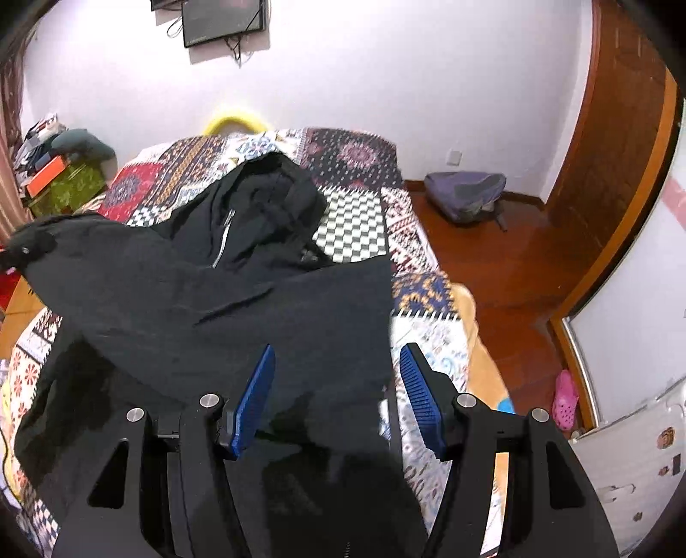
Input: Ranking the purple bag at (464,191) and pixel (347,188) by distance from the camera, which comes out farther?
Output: purple bag at (464,191)
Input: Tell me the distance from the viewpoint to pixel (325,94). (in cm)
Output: 105.4
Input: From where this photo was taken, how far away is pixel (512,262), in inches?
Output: 43.5
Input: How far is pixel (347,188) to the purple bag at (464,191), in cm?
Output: 90.7
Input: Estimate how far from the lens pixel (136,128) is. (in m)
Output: 1.003
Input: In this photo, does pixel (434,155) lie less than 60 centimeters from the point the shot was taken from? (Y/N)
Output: N.
